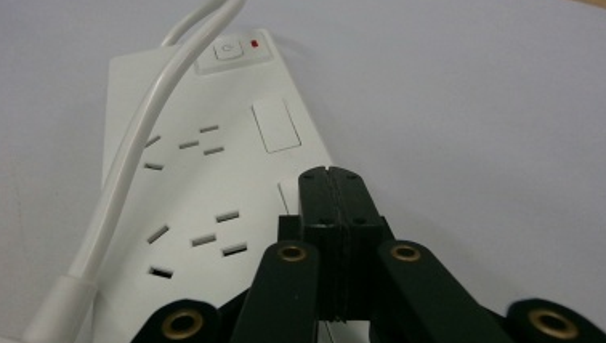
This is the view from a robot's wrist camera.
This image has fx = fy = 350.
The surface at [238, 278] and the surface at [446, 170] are 10 centimetres apart.
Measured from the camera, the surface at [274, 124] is 14 centimetres away.
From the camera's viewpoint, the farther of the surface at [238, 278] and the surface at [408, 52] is the surface at [408, 52].
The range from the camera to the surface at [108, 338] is 9 centimetres.
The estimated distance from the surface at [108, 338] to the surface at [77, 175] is 10 centimetres.
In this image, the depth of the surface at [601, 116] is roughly 18 centimetres.
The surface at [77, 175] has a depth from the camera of 16 centimetres.
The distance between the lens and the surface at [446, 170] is 16 centimetres.
